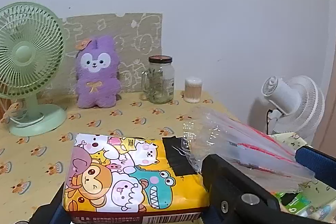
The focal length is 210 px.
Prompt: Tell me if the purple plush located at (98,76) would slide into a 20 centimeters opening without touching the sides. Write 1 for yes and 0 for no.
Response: 1

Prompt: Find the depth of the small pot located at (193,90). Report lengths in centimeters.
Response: Close to 64.3 centimeters.

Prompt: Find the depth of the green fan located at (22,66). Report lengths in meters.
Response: 0.375 meters.

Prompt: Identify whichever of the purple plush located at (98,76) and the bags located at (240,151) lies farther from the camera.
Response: The purple plush is farther.

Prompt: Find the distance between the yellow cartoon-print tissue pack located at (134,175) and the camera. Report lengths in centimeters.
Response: Around 10.7 centimeters.

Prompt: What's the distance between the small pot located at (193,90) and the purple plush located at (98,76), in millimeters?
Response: They're about 295 millimeters apart.

